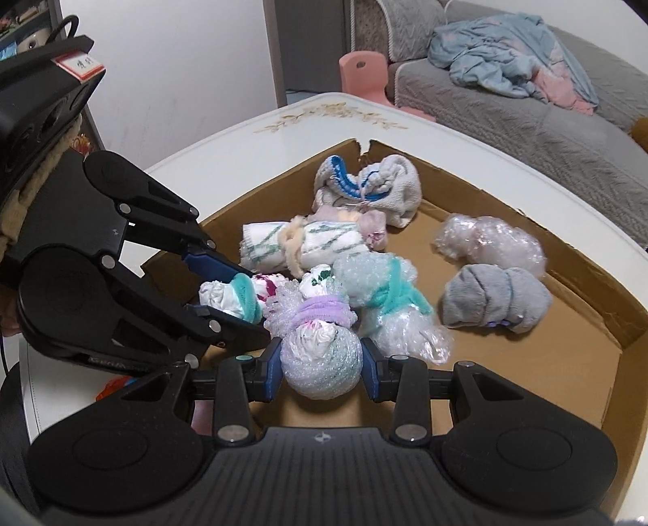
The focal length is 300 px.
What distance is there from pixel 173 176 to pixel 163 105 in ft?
2.98

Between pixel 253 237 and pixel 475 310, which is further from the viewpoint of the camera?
pixel 253 237

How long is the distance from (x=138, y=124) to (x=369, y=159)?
1096mm

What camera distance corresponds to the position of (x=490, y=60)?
75.6 cm

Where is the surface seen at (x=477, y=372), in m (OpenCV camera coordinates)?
(0.049, 0.030, 0.082)

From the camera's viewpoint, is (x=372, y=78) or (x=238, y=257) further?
(x=372, y=78)

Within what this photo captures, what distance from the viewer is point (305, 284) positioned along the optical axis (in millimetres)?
146

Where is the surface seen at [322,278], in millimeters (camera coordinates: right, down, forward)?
(1, 1, 150)

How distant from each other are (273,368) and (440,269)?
0.16 m

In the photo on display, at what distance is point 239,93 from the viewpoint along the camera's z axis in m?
1.15

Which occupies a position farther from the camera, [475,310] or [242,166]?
[242,166]

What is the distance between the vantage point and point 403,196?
0.23 m

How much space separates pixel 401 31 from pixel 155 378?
1.35 meters

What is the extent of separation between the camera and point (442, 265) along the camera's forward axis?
22.1 cm

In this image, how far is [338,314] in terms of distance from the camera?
133mm

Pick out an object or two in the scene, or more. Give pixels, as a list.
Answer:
- small red-edged white sticker (79,65)

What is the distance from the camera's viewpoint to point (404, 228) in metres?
0.25

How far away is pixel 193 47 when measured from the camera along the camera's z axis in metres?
0.86
